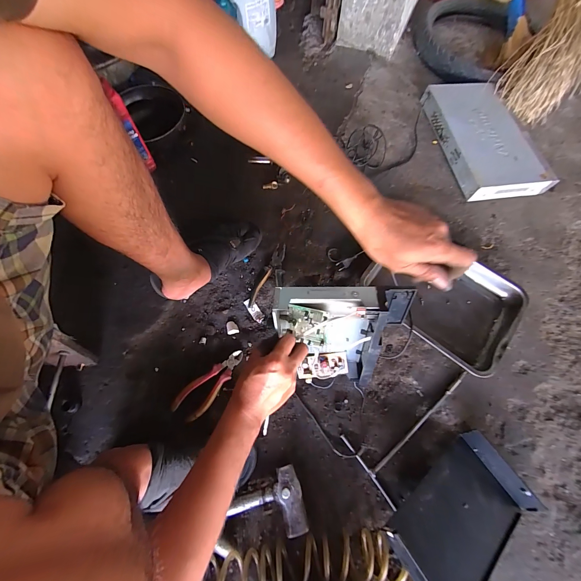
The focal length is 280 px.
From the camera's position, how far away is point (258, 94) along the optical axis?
0.897 ft

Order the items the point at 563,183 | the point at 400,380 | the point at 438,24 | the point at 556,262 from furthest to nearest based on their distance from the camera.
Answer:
1. the point at 438,24
2. the point at 563,183
3. the point at 556,262
4. the point at 400,380

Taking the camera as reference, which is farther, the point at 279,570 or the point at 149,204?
the point at 279,570

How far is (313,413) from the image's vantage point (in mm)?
601

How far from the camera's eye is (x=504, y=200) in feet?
2.740

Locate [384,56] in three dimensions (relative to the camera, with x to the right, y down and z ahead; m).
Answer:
(0.343, -0.854, 1.020)

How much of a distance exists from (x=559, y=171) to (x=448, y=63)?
0.524m

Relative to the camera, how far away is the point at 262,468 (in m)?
0.551

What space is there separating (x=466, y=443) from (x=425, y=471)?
11.9 centimetres

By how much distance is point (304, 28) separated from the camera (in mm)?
1095

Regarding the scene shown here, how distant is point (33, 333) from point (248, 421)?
1.009 feet

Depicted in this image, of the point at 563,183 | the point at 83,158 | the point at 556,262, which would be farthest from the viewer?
the point at 563,183

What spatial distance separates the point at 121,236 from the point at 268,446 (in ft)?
1.550

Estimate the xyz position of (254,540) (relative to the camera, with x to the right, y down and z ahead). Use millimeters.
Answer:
(-66, 461, 516)

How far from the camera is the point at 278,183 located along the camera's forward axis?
0.784 m

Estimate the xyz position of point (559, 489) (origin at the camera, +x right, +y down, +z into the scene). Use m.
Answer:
(0.546, 0.405, 0.569)

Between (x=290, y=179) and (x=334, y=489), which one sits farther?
(x=290, y=179)

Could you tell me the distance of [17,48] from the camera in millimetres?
178

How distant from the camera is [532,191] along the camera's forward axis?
821mm

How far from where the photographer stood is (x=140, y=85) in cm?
89.1

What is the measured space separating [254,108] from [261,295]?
0.464m

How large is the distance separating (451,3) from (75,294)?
1706 mm

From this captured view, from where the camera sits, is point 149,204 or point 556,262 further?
point 556,262
